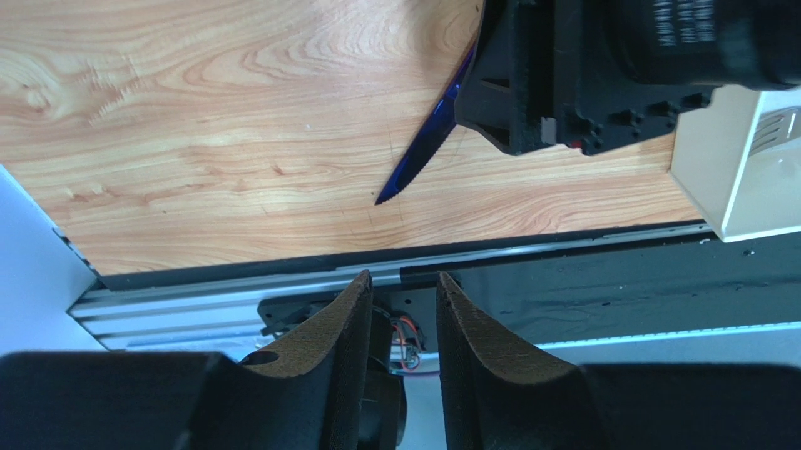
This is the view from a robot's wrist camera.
| the silver fork left-right offset | 10 inches to the right |
| the dark knife horizontal side vs hand | Right |
